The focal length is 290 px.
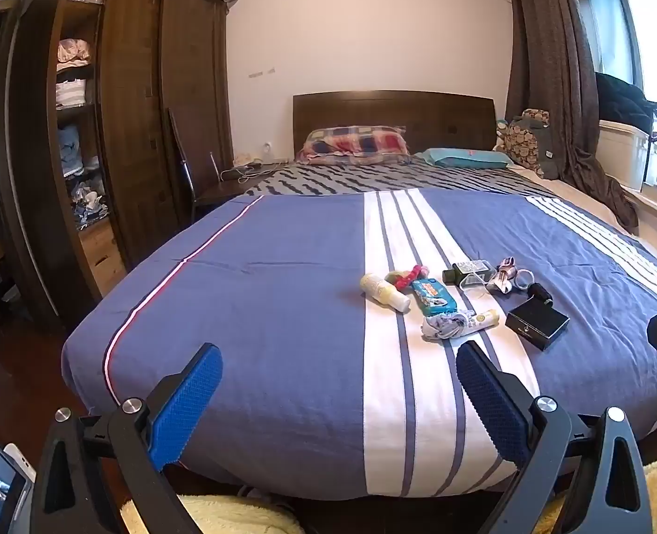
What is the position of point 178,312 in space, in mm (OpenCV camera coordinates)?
(-246, 75, 423)

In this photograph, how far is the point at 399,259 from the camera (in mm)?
535

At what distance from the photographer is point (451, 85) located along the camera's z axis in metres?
1.65

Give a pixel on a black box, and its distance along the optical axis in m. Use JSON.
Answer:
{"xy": [537, 324], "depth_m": 0.288}

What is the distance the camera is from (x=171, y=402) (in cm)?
7.1

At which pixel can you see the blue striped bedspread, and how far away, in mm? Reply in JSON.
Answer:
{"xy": [271, 299], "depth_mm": 449}

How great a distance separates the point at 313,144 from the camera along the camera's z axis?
1636 mm

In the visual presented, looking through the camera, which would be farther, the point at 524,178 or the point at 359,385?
the point at 524,178

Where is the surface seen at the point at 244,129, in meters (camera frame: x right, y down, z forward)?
(-0.679, -1.090, 2.046)

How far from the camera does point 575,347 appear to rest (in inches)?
10.30

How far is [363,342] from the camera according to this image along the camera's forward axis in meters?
0.35

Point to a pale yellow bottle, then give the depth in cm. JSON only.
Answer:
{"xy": [384, 291], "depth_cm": 40.8}

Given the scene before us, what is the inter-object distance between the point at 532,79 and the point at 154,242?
2.69 metres

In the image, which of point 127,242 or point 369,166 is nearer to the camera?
point 127,242

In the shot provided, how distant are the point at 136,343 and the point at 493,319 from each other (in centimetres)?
51.3

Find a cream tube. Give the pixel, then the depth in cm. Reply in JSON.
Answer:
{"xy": [481, 320], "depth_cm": 32.7}

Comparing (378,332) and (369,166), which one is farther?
(369,166)

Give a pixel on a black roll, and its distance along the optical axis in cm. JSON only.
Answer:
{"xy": [540, 292], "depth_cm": 34.5}

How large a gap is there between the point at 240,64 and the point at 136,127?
112.8cm

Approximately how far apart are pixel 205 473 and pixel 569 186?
1812 mm

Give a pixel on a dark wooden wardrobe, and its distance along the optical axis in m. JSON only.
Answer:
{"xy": [145, 117], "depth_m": 1.177}

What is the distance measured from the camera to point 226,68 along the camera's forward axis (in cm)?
180.7

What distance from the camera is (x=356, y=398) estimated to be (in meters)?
0.28
